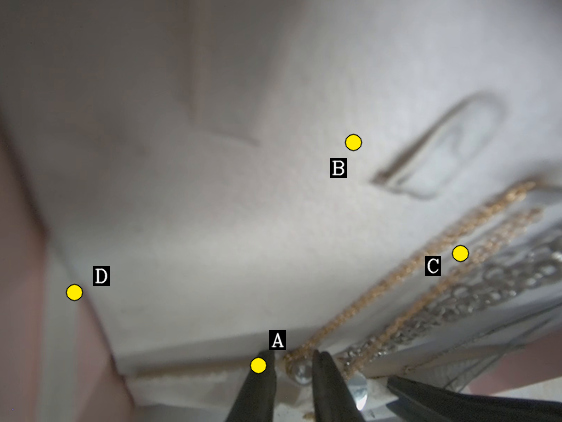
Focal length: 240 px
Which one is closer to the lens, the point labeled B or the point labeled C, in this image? The point labeled B is in front.
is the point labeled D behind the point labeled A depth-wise No
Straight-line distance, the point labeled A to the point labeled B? About 7.4 cm apart.
